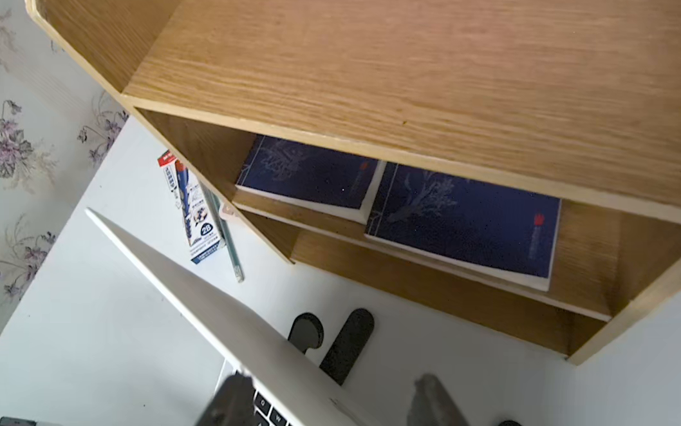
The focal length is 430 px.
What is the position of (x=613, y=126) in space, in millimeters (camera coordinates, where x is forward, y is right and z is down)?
(176, 109, -33)

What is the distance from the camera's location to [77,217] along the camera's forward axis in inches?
26.21

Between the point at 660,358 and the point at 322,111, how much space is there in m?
0.401

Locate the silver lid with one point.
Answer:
(181, 287)

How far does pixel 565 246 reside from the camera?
0.310m

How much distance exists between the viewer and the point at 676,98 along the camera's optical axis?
17.4 centimetres

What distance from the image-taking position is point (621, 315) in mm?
279

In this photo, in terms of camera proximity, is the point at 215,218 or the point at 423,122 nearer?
the point at 423,122

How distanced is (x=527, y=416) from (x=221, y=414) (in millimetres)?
423

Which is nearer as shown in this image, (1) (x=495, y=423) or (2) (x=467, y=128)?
(2) (x=467, y=128)

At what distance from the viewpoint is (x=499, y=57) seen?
0.202 metres

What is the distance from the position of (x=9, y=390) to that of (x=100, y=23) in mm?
556

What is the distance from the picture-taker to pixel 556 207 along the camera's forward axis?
0.298 metres

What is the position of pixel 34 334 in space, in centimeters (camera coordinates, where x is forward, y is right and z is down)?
(60.3, -42.4, 15.3)

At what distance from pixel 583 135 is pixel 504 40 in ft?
0.192

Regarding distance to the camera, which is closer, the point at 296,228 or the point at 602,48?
the point at 602,48

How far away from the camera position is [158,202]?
63.8 cm

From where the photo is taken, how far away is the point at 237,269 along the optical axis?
1.833ft
